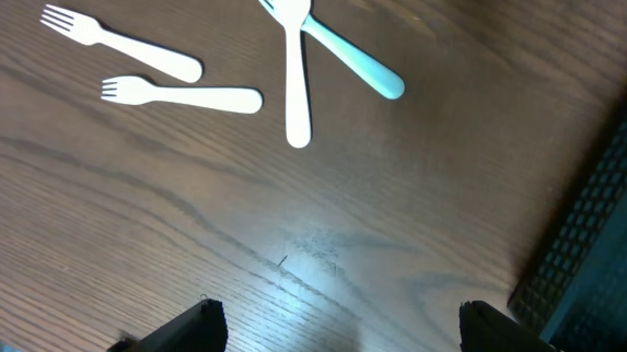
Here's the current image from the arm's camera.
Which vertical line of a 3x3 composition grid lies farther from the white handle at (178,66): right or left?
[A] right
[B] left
[A] right
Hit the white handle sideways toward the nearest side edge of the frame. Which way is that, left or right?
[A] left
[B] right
[A] left
